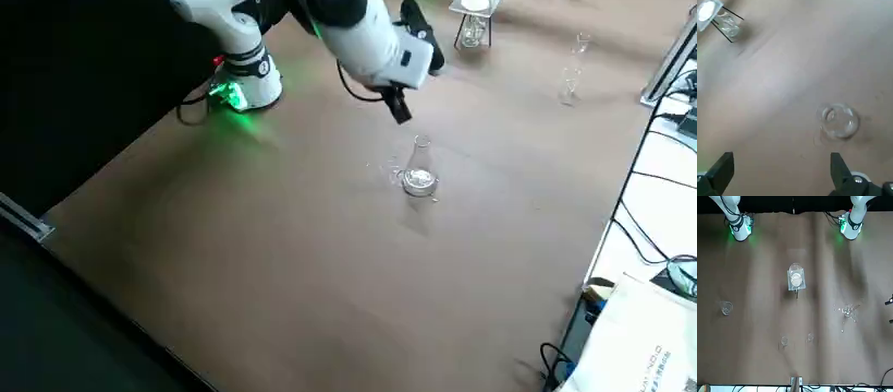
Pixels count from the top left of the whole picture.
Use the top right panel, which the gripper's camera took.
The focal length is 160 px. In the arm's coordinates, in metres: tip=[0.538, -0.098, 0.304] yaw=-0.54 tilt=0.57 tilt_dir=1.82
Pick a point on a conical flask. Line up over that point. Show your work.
Conical flask: at (839, 120)
Where the gripper would land: (838, 146)
Gap right in the picture ≈ 0.007 m
Gap up in the picture ≈ 0.067 m
Picture right, in the arm's axes = (cos(yaw), sin(yaw)) = (cos(-0.54), sin(-0.54)) = (0.858, -0.514)
Picture up, in the arm's axes = (-sin(yaw), cos(yaw)) = (0.514, 0.858)
Move = gap right · picture right + gap up · picture up = 0.007 · (0.858, -0.514) + 0.067 · (0.514, 0.858) = (0.040, 0.054) m
Target = tip + move = (0.538, -0.098) + (0.040, 0.054) = (0.578, -0.044) m
Length of the move = √(0.040² + 0.054²) = 0.067 m
Lined up before moving (within 0.02 m)? 0.067 ≥ 0.02, so no
